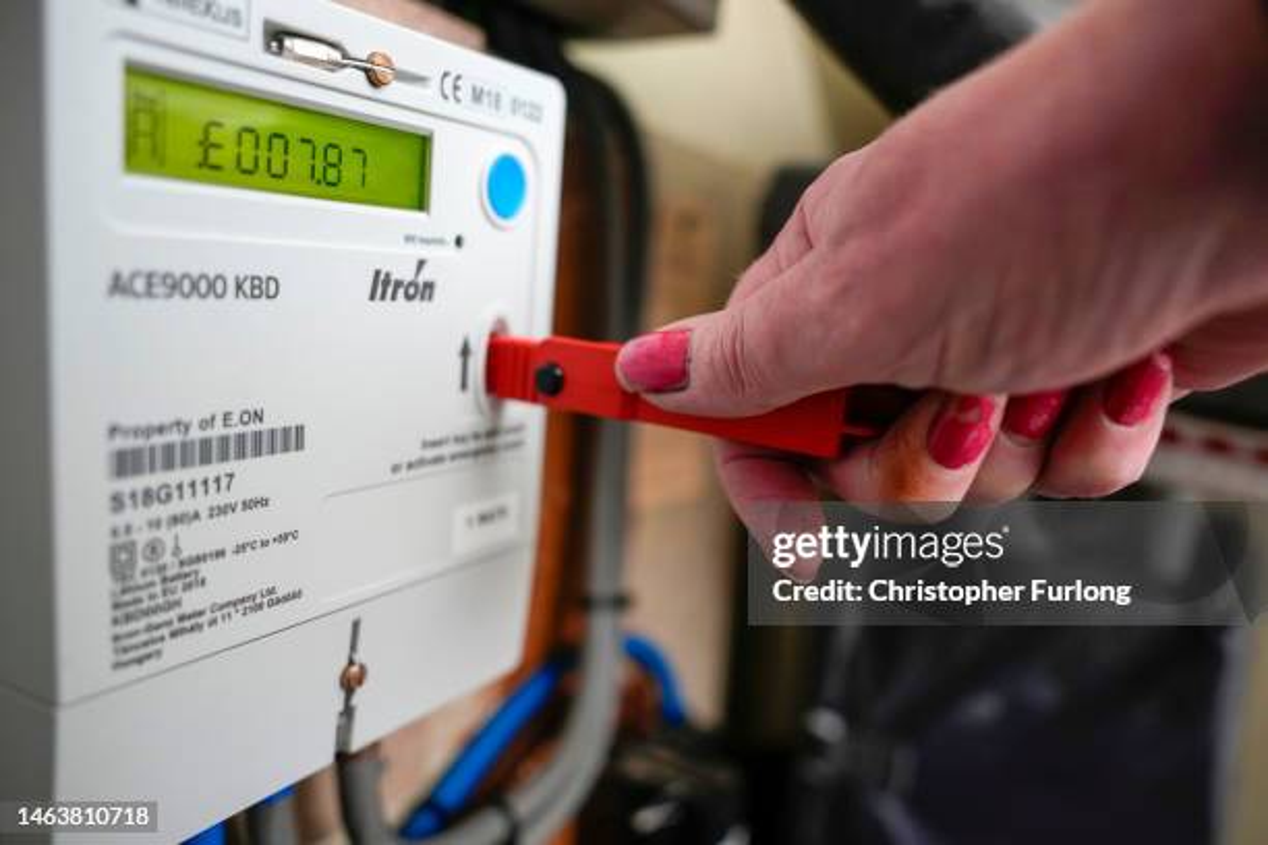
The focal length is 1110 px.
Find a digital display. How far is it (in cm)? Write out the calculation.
Position in the image: (268, 146)
Edge pixels: (125, 117), (429, 177)
Size in pixels = √((429 - 125)² + (177 - 117)²) = 310 px
Physical size ≈ 4.6 cm
Depth = focal length · physical size / size in pixels = 1110 · 4.6 / 310 = 16.5 cm
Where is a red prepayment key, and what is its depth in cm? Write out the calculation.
Position in the image: (614, 402)
Edge pixels: (485, 361), (871, 435)
Size in pixels = √((871 - 485)² + (435 - 361)²) = 393 px
Physical size ≈ 7.1 cm
Depth = focal length · physical size / size in pixels = 1110 · 7.1 / 393 = 20.1 cm
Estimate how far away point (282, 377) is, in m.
0.173
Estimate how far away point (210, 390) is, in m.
0.164
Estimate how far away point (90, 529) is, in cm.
15.3
